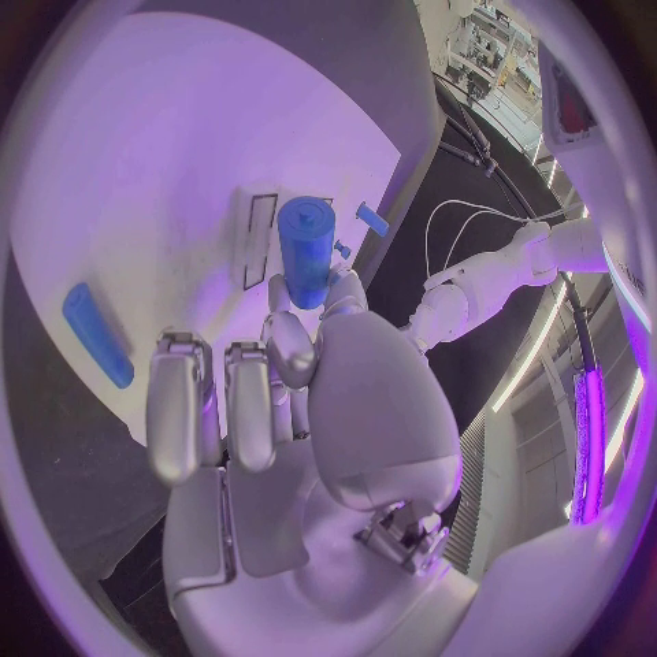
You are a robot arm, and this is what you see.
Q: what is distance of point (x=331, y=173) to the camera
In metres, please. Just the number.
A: 0.143
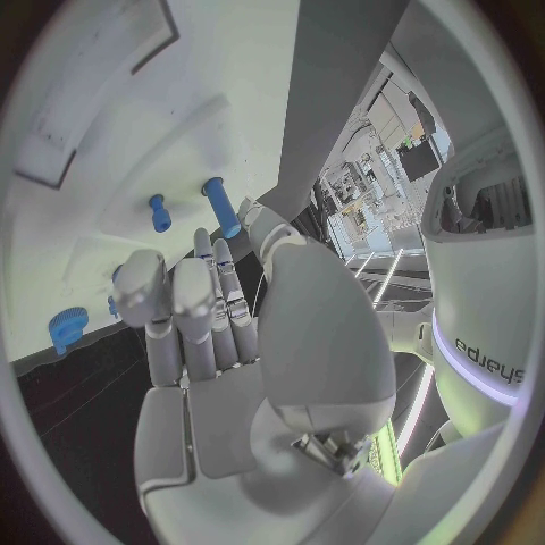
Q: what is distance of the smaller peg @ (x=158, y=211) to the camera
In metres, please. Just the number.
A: 0.089
